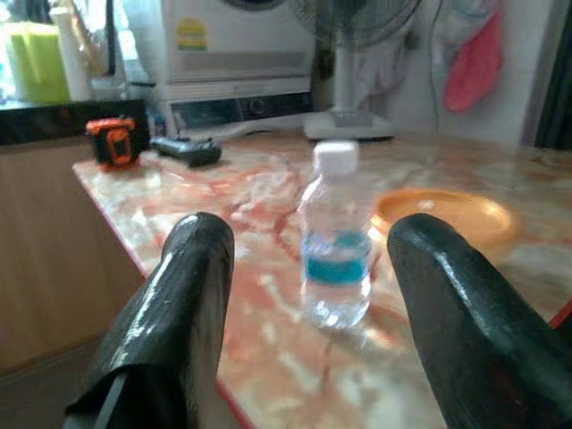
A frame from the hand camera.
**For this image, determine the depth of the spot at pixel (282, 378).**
229 millimetres

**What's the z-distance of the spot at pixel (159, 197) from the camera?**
555 millimetres

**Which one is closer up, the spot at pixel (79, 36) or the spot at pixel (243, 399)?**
the spot at pixel (243, 399)

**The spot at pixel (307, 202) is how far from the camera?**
252 millimetres

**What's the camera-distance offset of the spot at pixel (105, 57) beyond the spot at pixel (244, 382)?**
856 millimetres

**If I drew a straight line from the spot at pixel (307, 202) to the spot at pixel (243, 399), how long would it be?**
130 millimetres

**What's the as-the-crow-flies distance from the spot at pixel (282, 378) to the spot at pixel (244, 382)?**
24 millimetres

